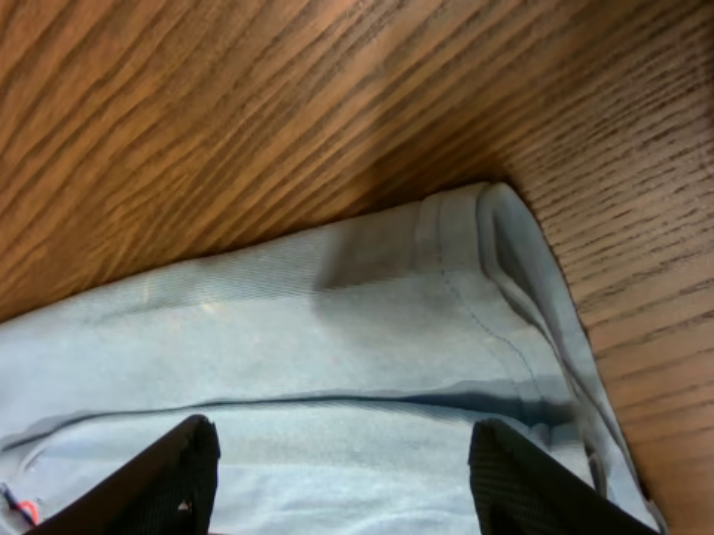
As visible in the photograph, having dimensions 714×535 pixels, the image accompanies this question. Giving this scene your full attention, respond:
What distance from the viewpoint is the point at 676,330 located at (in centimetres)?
13.2

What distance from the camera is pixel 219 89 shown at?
0.12 metres

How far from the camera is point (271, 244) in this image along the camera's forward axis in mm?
151

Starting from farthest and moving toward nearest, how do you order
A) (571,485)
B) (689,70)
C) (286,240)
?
1. (286,240)
2. (689,70)
3. (571,485)

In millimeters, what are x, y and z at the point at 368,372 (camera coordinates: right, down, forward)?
(4, 37, 169)

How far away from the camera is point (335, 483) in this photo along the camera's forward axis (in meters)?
0.22

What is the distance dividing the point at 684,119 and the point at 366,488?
179 mm

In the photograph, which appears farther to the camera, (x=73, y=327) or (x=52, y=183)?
(x=73, y=327)

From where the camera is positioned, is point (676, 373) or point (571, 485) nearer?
point (571, 485)

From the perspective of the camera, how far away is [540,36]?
9.9 centimetres

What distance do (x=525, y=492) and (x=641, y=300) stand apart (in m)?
0.08

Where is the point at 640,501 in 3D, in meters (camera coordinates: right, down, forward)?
(0.100, 0.083, 0.172)

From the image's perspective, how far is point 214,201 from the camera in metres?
0.15

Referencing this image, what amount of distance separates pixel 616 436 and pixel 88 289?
0.669 feet

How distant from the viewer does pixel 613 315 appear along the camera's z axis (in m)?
0.13

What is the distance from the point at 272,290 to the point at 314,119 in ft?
0.20

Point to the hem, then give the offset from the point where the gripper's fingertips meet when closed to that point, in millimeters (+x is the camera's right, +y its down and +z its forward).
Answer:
(496, 253), offset (39, -38, 31)

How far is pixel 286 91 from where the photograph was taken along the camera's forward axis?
12.0 centimetres
